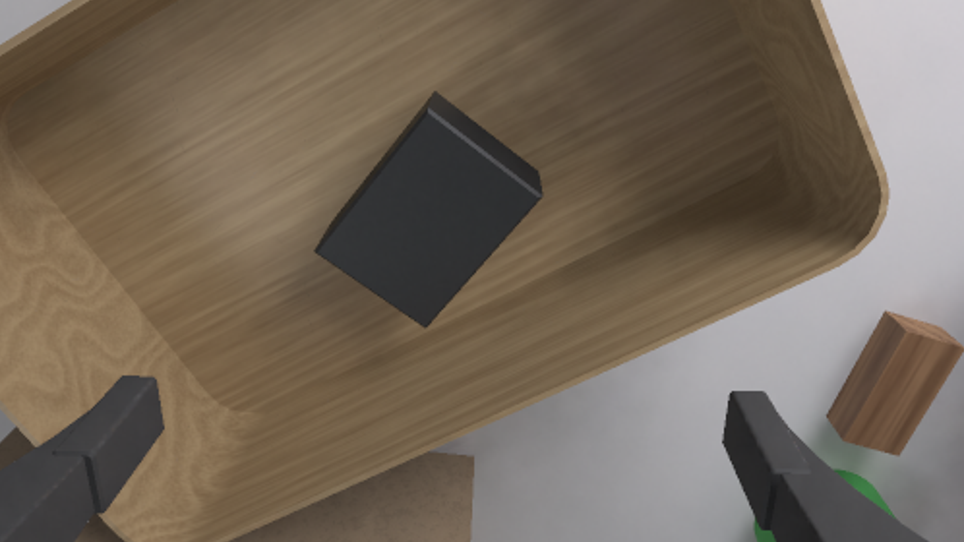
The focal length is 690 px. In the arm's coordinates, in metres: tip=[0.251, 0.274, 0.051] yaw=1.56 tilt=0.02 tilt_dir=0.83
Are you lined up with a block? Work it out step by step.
Block: at (430, 211)
Where the gripper would land: (466, 208)
Offset right in the picture ≈ -0.012 m
Offset up in the picture ≈ -0.001 m
Picture right, in the arm's axes = (cos(yaw), sin(yaw)) = (cos(1.56), sin(1.56)) = (0.011, 1.000)
Picture up, in the arm's axes = (-sin(yaw), cos(yaw)) = (-1.000, 0.011)
Move = offset right · picture right + offset up · picture up = -0.012 · (0.011, 1.000) + (-0.001) · (-1.000, 0.011) = (0.001, -0.012) m
Goal = tip + move = (0.251, 0.274) + (0.001, -0.012) = (0.252, 0.262) m
Distance to move = √(0.001² + (-0.012)²) = 0.012 m
Lined up (within 0.02 m)? 0.012 < 0.02, so yes
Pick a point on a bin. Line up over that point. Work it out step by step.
Bin: at (304, 49)
Where the gripper would land: (466, 208)
Offset right in the picture ≈ -0.059 m
Offset up in the picture ≈ 0.047 m
Picture right, in the arm's axes = (cos(yaw), sin(yaw)) = (cos(1.56), sin(1.56)) = (0.011, 1.000)
Picture up, in the arm's axes = (-sin(yaw), cos(yaw)) = (-1.000, 0.011)
Move = offset right · picture right + offset up · picture up = -0.059 · (0.011, 1.000) + 0.047 · (-1.000, 0.011) = (-0.048, -0.058) m
Goal = tip + move = (0.251, 0.274) + (-0.048, -0.058) = (0.203, 0.216) m
Distance to move = √((-0.048)² + (-0.058)²) = 0.075 m
Lined up to begin with (within 0.02 m)? 0.075 ≥ 0.02, so no
